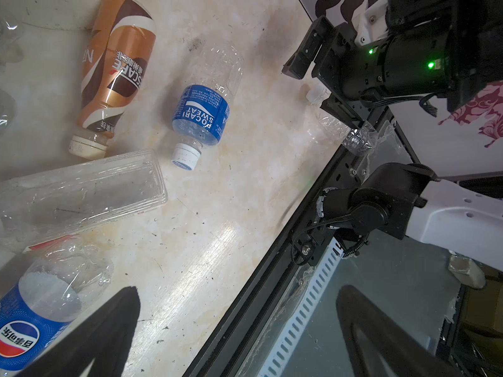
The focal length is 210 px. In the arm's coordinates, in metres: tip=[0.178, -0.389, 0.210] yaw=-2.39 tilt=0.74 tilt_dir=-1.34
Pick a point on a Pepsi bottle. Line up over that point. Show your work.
Pepsi bottle: at (16, 329)
Going straight down, the gripper lands at: (170, 245)
Error right in the image: about -0.122 m
Error up in the image: about -0.045 m
Image right, in the arm's axes = (cos(yaw), sin(yaw)) = (cos(-2.39), sin(-2.39)) = (-0.731, -0.683)
Image up, in the arm's axes = (-sin(yaw), cos(yaw)) = (0.683, -0.731)
Move = error right * image right + error up * image up = -0.122 * (-0.731, -0.683) + (-0.045) * (0.683, -0.731) = (0.058, 0.116) m
New position = tip + move = (0.178, -0.389) + (0.058, 0.116) = (0.236, -0.273) m
Distance to move = sqrt(0.058^2 + 0.116^2) = 0.130 m
Lined up to begin with (within 0.02 m)? 0.130 >= 0.02, so no
